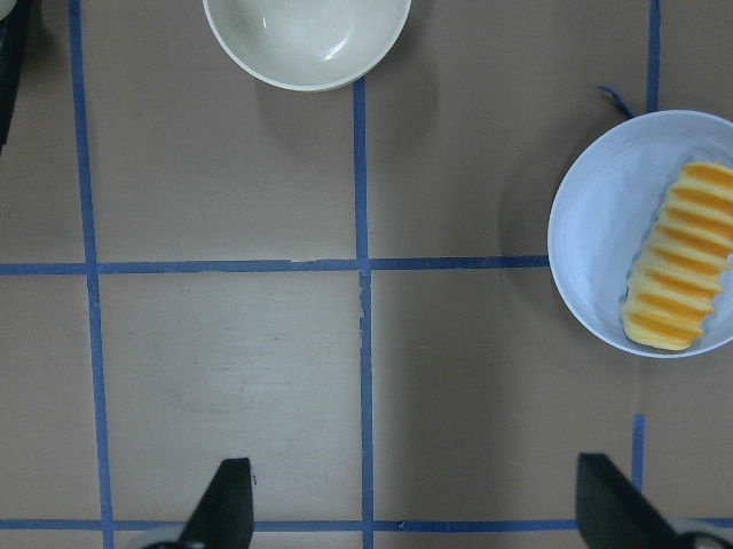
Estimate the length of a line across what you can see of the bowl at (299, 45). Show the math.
Actual size ≈ 12.1 cm
Edges: (222, 45), (391, 45)
Apparent size = 391 - 222 = 169 px
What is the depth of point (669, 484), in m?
0.475
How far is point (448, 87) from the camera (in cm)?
44.6
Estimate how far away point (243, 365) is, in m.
0.475
